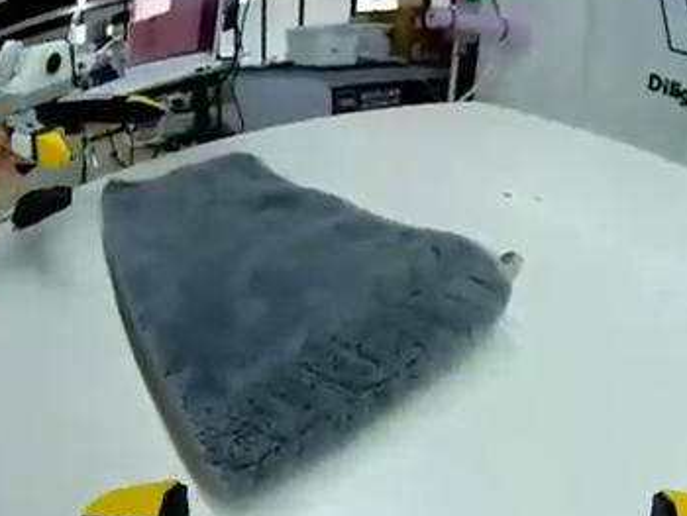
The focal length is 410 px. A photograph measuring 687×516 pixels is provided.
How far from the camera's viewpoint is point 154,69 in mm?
685

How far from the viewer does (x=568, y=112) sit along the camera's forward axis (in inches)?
86.61

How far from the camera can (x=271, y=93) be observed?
248.7cm

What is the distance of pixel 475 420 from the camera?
0.573 ft

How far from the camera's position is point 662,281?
271 mm

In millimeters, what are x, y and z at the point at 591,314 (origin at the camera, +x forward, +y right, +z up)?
(238, 163, -35)

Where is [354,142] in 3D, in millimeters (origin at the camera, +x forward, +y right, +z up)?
(616, 13, 176)

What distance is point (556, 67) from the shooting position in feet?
6.986

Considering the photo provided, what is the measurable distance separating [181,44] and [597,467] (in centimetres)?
89.5

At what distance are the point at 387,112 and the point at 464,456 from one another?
789 mm

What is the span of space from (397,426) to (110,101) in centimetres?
42.8

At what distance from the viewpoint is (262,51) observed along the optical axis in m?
5.557

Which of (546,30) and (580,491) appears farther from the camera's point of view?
(546,30)

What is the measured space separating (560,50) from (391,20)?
3.787ft

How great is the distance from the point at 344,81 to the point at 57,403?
7.339ft

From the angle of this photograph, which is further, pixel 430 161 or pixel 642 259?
pixel 430 161

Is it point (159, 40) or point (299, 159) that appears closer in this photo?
point (299, 159)

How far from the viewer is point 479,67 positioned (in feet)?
8.108

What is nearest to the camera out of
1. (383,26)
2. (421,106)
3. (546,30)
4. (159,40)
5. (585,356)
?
(585,356)

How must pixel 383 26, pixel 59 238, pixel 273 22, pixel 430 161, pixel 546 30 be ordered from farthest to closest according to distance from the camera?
pixel 273 22, pixel 383 26, pixel 546 30, pixel 430 161, pixel 59 238

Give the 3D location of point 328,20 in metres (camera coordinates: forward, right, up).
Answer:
(4.454, -0.281, 2.883)

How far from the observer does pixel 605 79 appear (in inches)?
77.52

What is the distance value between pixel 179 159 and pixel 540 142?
0.608m
